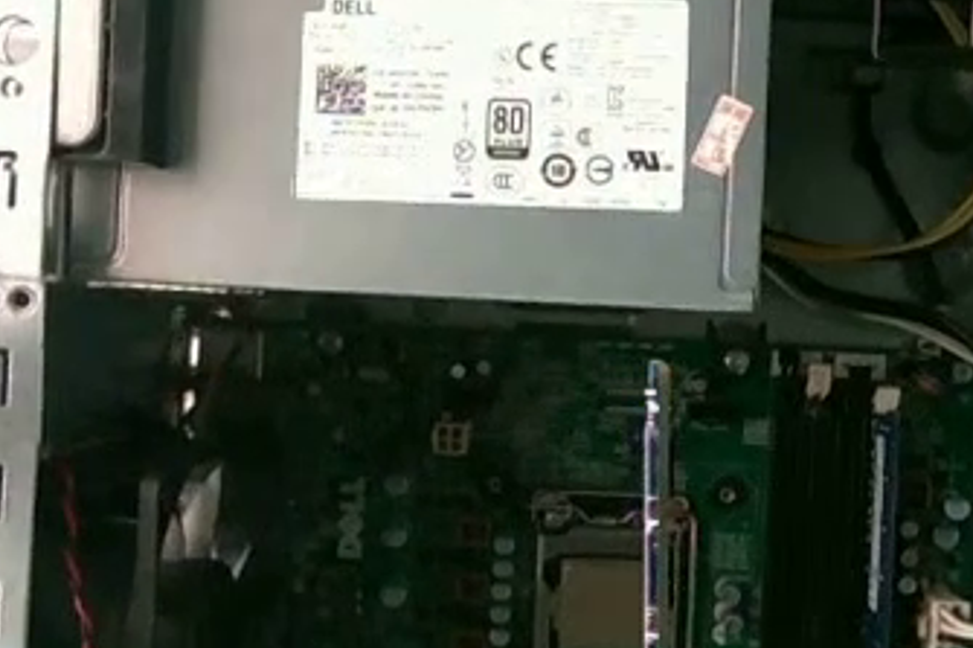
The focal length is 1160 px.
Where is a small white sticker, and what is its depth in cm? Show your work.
Location: (730, 117)
Endpoints: (707, 172), (738, 101)
Size in the image = √((738 - 707)² + (172 - 101)²) = 77 px
Actual size ≈ 1.6 cm
Distance from the camera = focal length · actual size / size in the image = 1160 · 1.6 / 77 = 24.1 cm
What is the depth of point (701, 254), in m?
0.23
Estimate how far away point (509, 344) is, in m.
0.37
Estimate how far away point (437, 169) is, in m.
0.23
